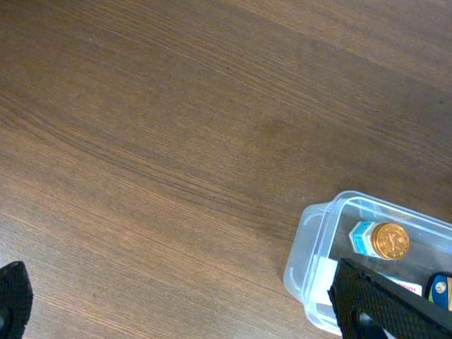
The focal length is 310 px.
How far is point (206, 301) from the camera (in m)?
0.378
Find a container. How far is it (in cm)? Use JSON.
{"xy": [323, 242], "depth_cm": 29.7}
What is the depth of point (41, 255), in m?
0.376
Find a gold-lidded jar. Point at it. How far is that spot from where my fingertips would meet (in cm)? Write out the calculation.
Where the fingertips would meet: at (181, 277), depth ≈ 9.5 cm
Gold-lidded jar: at (389, 234), depth ≈ 34.0 cm
Forward = object depth - fingertip depth = 34.0 - 9.5 = 24.5 cm
Right of the fingertips ≈ 22.6 cm
Down from the fingertips ≈ 4.1 cm
Straight-line distance = sqrt(forward^2 + right^2 + down^2) = sqrt(24.5^2 + 22.6^2 + 4.1^2) = 33.6 cm
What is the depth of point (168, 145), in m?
0.402
